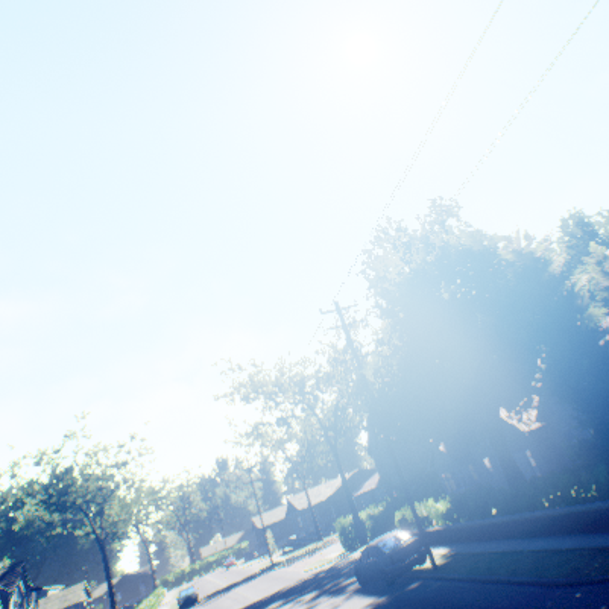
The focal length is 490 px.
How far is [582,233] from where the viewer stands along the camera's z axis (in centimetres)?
7093

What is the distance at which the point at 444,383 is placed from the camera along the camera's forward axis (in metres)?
20.6

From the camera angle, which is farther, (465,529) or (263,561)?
(263,561)

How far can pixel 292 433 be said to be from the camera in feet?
252

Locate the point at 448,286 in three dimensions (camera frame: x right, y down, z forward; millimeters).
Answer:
(6904, -966, 22392)

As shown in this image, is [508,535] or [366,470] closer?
[508,535]

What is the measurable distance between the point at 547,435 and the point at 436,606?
18.8 m

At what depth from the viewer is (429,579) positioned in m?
20.1

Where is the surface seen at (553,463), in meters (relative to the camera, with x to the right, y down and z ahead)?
(15.56, 9.64, 30.26)

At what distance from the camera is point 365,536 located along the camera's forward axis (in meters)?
42.6

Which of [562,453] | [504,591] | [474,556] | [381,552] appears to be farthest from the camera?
[562,453]

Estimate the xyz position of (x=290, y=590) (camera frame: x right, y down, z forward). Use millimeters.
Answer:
(-524, 17762, 34110)

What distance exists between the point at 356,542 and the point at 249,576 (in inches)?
918

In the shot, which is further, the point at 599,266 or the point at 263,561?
the point at 263,561

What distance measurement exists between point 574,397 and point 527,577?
6172 millimetres

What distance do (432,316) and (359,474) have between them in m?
65.7

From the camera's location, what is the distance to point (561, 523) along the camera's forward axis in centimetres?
1719

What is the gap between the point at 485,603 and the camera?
559 inches

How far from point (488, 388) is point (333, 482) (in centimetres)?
6535

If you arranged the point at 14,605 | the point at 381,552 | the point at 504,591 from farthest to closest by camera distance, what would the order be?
1. the point at 14,605
2. the point at 381,552
3. the point at 504,591

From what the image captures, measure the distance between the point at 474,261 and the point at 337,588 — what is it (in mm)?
18098

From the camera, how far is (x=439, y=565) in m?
20.9

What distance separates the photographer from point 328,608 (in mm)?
23034
